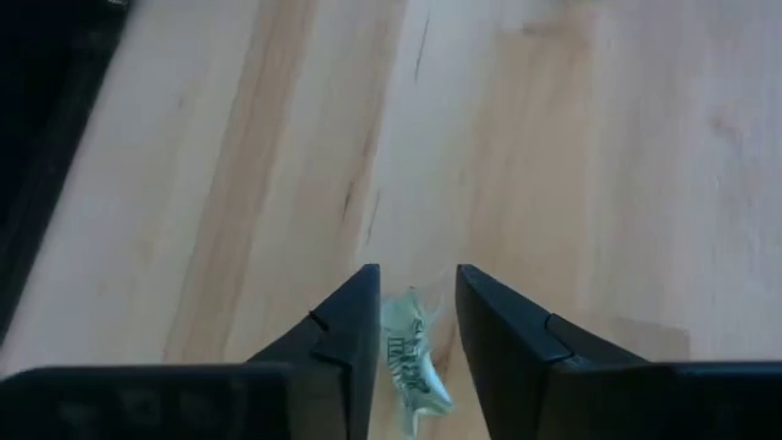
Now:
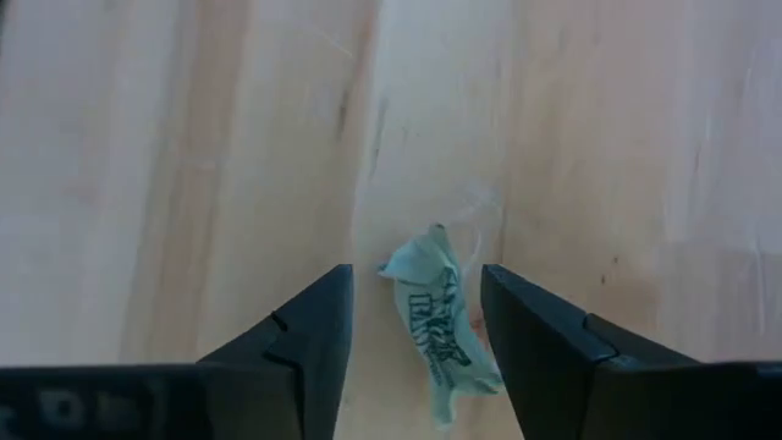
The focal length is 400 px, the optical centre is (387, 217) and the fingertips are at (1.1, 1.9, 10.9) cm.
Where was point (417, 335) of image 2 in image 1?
[392, 368]
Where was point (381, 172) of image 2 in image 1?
[373, 244]
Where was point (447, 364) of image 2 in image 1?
[413, 392]
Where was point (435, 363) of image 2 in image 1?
[404, 390]
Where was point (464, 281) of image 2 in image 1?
[428, 329]
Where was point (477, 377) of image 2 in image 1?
[434, 401]
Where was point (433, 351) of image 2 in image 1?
[403, 381]
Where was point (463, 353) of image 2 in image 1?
[425, 384]
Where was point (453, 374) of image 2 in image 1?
[417, 399]
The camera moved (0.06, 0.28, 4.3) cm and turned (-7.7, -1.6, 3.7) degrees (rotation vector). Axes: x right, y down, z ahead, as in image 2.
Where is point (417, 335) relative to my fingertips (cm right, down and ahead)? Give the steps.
Match in image 1: (392, 368)
Lens distortion: small
Without the rotation = (392, 368) rotated by (7.7, 1.6, -3.7) degrees = (410, 308)
Shift in y = 308 - 335 = -27 px
Pixels from centre = 308 - 217 = 91 px
Depth = (focal length × move down - pixels from centre × move ahead) / shift = (400 × 0.28 - 91 × 4.3) / (-27) = (112 - 391.3) / (-27) = -279.3 / (-27) = 10.3 cm
Right of the camera = (x - centre x) × depth / focal length = (417 - 387) × 10.3 / 400 = 0.8 cm
Down from the camera = (y - centre y) × depth / focal length = (335 - 217) × 10.3 / 400 = 3.0 cm
Offset = (right, down, depth) - fingertips = (0.8, 3.0, 10.3) - (1.1, 1.9, 10.9) = (-0.3, 1.1, -0.6) cm
If I closed now, would that point be between the fingertips? yes
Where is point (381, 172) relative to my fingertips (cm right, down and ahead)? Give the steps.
Match in image 1: (373, 244)
Lens distortion: small
Without the rotation = (373, 244) rotated by (7.7, 1.6, -3.7) degrees = (384, 191)
Shift in y = 191 - 172 = 19 px
Pixels from centre = 191 - 217 = -26 px
Depth = (focal length × move down - pixels from centre × move ahead) / shift = (400 × 0.28 - (-26) × 4.3) / 19 = (112 - (-111.8)) / 19 = 223.8 / 19 = 11.8 cm
Right of the camera = (x - centre x) × depth / focal length = (381 - 387) × 11.8 / 400 = -0.2 cm
Down from the camera = (y - centre y) × depth / focal length = (172 - 217) × 11.8 / 400 = -1.3 cm
Offset = (right, down, depth) - fingertips = (-0.2, -1.3, 11.8) - (1.1, 1.9, 10.9) = (-1.3, -3.2, 0.9) cm
If I closed now, would that point be between the fingertips? no
